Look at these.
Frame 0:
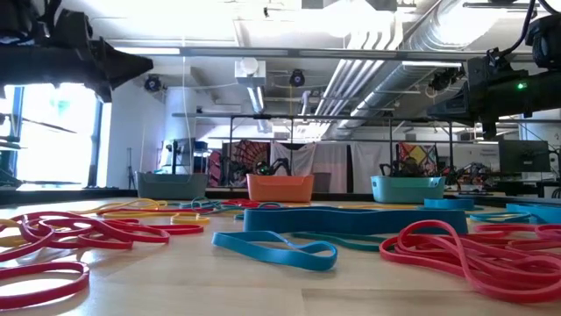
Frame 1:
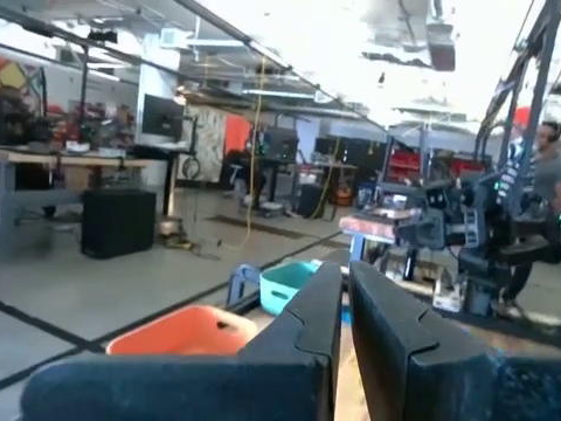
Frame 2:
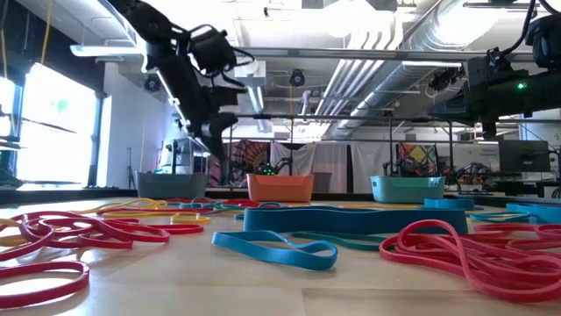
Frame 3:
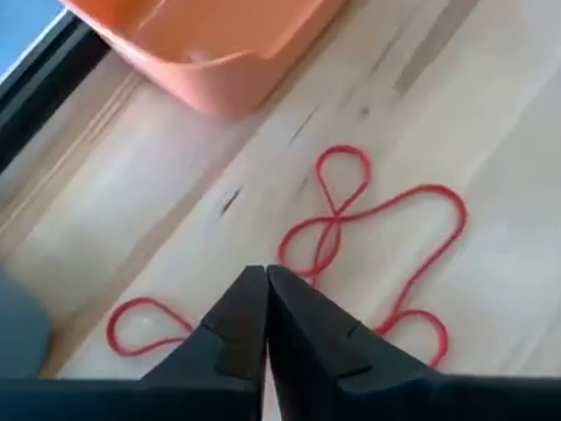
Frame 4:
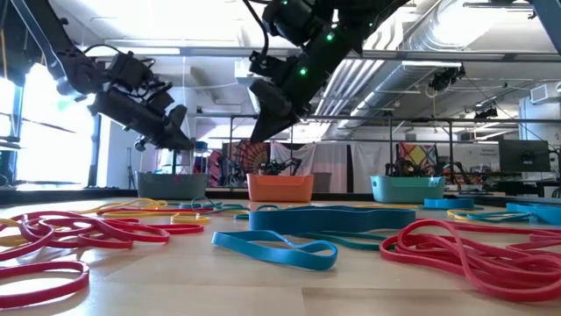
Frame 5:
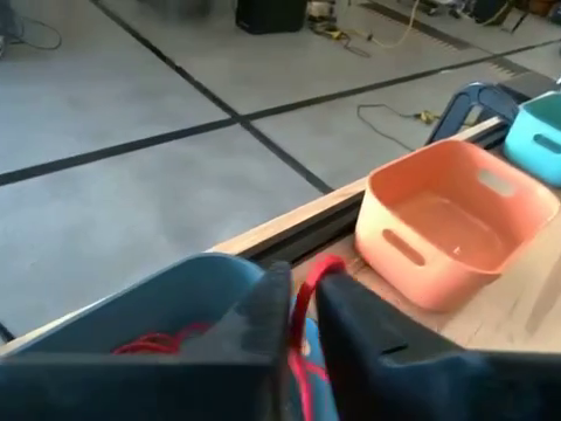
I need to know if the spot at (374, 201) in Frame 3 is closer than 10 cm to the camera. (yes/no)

no

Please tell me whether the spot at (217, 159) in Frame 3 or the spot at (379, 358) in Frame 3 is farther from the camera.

spot at (217, 159) in Frame 3

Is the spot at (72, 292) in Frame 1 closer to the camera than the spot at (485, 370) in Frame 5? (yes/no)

no

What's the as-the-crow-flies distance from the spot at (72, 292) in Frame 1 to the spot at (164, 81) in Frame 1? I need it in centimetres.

355

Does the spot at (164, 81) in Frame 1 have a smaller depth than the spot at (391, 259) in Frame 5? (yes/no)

no

